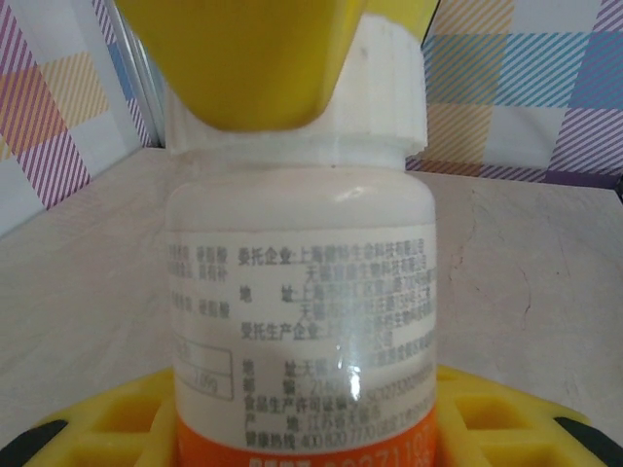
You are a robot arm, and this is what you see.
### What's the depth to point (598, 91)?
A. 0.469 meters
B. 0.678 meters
A

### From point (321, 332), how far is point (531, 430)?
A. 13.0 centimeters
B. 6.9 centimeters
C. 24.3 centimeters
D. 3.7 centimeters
D

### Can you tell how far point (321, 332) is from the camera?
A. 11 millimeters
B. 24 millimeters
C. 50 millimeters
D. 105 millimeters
C

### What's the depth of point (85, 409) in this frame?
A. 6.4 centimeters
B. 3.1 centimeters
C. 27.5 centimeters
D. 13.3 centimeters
A

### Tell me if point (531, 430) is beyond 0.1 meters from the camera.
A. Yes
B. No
B

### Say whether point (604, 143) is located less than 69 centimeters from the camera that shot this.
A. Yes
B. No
A

